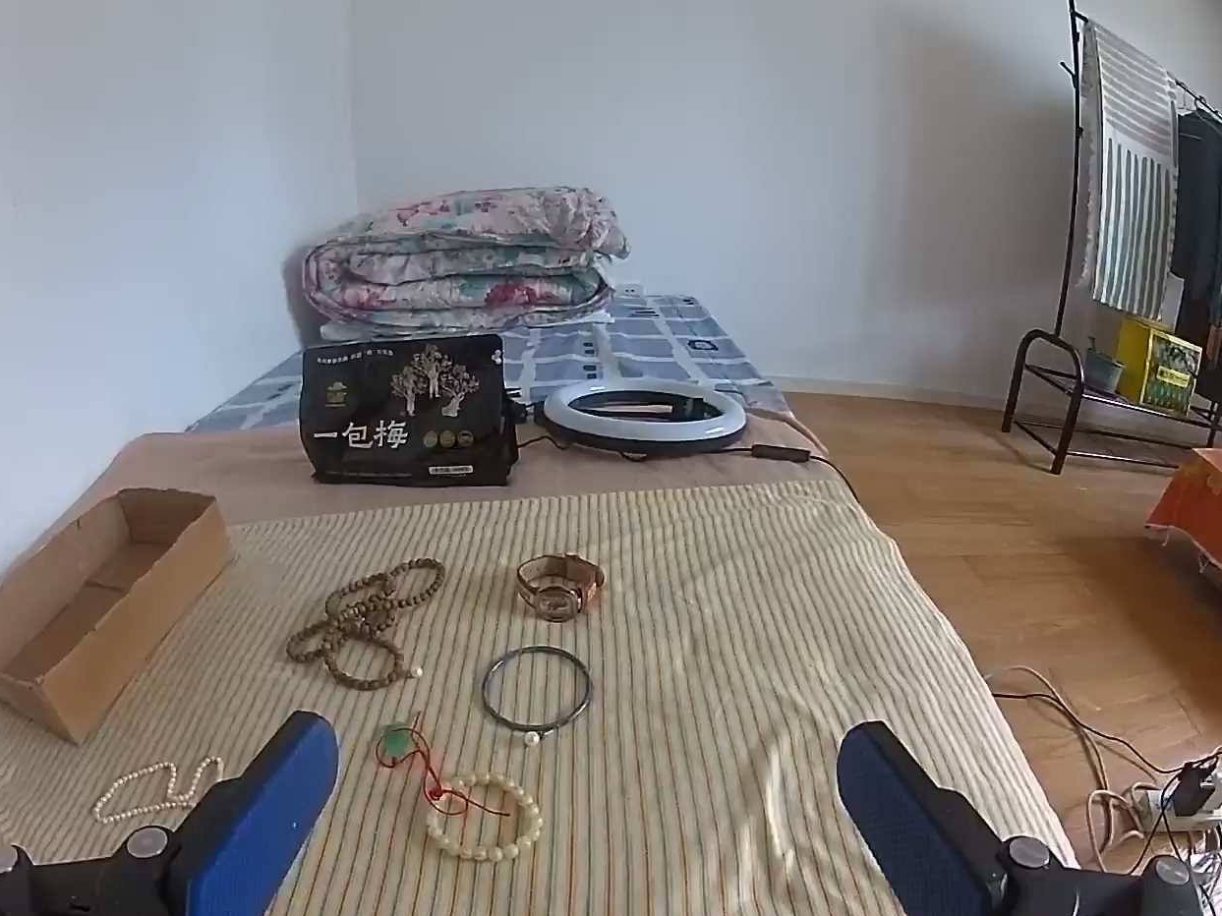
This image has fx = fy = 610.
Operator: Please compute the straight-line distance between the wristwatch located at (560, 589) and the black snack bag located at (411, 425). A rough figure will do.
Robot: approx 0.29 metres
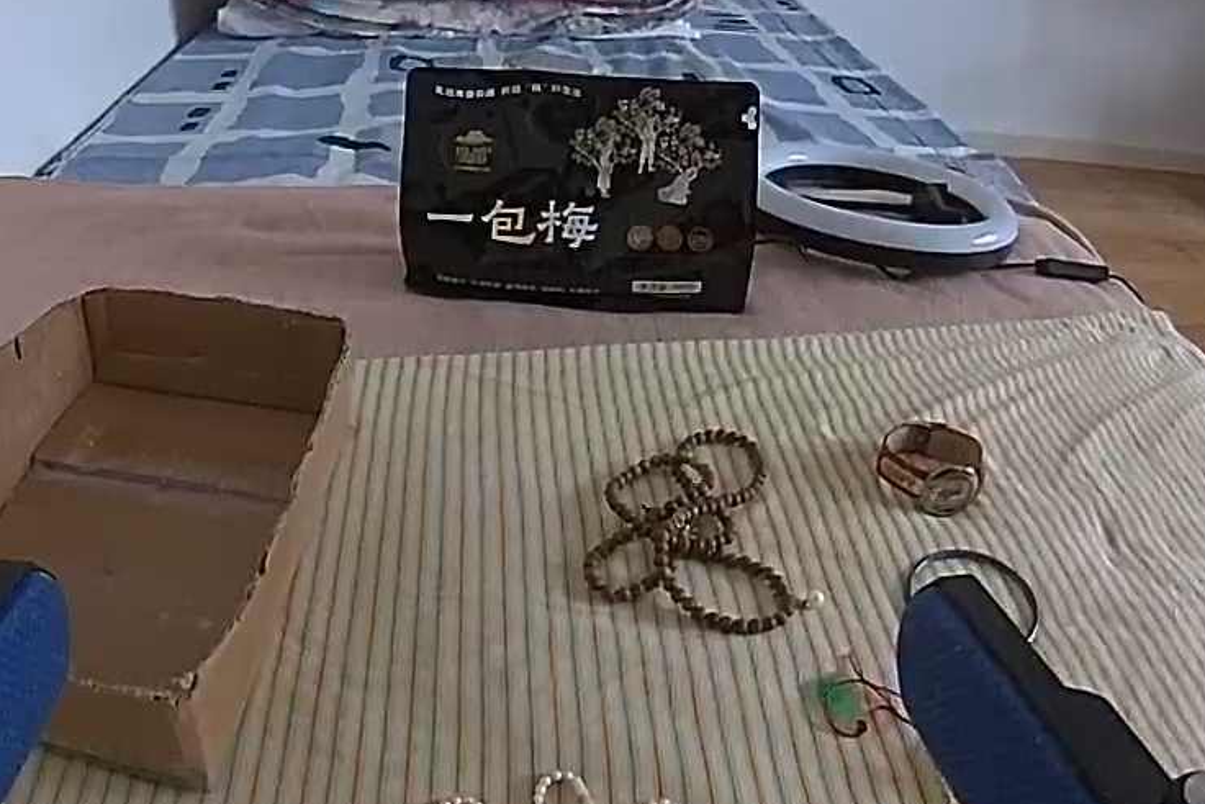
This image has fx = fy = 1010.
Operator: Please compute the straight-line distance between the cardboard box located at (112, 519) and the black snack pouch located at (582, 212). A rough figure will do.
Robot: approx 0.36 metres
